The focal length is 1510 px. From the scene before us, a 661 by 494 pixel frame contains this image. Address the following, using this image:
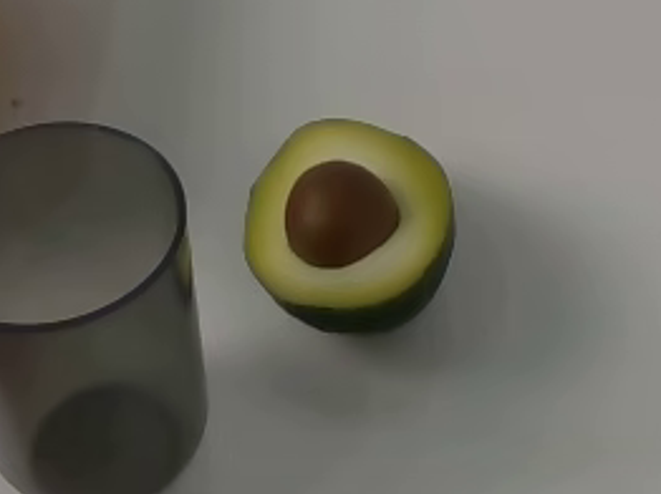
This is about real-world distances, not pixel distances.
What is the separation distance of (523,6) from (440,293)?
0.473ft

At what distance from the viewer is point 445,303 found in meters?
0.477

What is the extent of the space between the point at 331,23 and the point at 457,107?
0.064 metres

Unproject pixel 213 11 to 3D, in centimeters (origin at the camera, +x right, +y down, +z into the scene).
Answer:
(-4.5, -9.0, 57.5)

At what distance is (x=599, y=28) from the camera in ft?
1.841

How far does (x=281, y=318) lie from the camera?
474 millimetres

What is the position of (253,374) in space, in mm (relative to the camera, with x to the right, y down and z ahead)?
(-23, 39, 461)

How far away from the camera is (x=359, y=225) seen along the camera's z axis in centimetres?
44.7

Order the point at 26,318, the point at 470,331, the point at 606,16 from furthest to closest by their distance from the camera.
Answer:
the point at 606,16, the point at 470,331, the point at 26,318

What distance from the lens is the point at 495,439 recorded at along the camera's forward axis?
1.452 feet

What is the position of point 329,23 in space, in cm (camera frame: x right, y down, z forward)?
(0.0, -8.4, 56.8)

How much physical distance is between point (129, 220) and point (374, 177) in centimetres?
10.2

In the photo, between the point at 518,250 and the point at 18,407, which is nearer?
the point at 18,407

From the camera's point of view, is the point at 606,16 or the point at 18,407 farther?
the point at 606,16

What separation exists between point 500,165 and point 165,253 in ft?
0.586

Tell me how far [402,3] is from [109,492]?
241 millimetres

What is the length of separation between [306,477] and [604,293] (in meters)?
0.114

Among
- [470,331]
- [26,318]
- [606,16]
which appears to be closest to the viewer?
[26,318]

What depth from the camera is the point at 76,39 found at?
1.858 feet

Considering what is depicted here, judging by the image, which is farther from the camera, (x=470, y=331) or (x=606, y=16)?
(x=606, y=16)

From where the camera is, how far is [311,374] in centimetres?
46.0

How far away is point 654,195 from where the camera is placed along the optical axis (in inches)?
19.90

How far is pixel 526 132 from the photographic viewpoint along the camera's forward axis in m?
0.527
